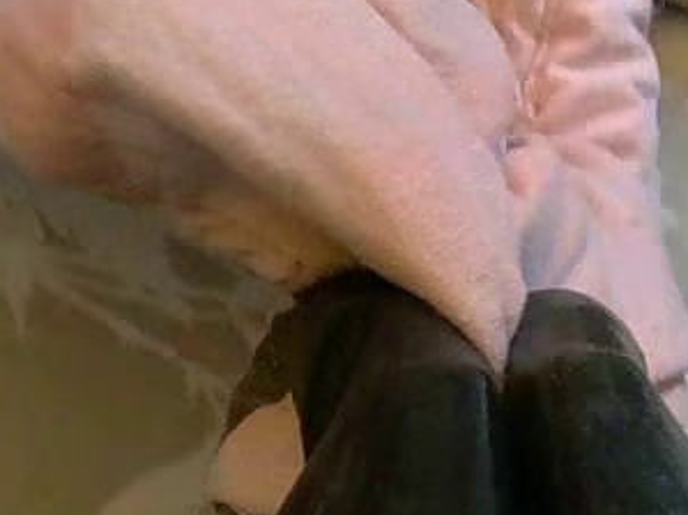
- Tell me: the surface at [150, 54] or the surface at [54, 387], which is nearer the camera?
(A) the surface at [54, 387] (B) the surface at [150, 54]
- B
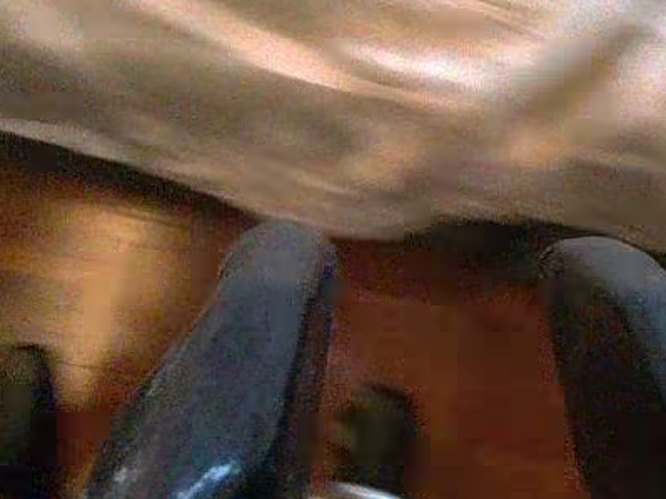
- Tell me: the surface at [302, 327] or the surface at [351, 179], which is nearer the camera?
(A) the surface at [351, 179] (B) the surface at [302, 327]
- B
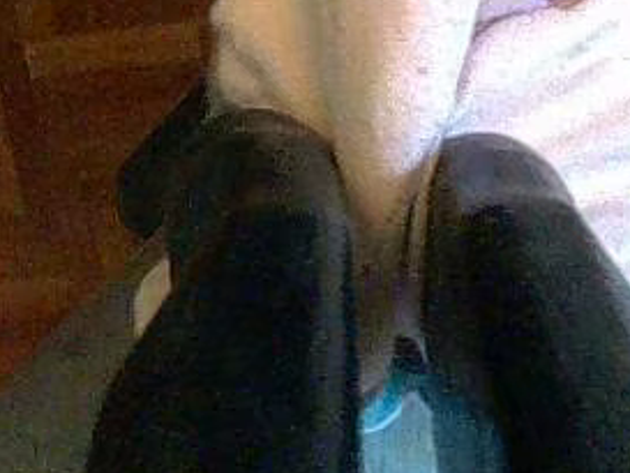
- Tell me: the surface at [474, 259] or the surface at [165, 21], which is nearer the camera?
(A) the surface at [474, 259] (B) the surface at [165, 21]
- A
